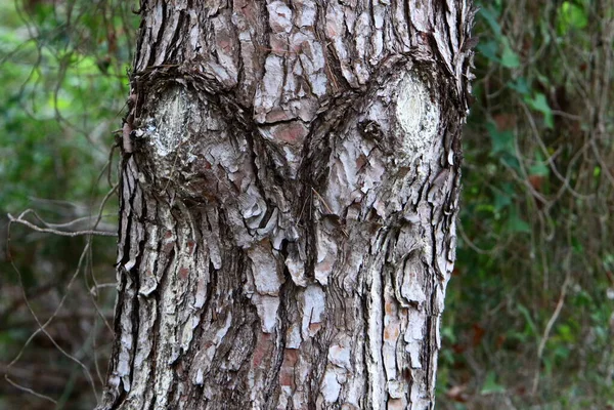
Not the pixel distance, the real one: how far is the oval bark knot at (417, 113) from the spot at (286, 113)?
15 centimeters
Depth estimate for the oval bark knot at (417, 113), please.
114 centimeters
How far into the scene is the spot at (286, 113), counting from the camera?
113 centimeters
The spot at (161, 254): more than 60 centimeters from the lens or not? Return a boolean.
true
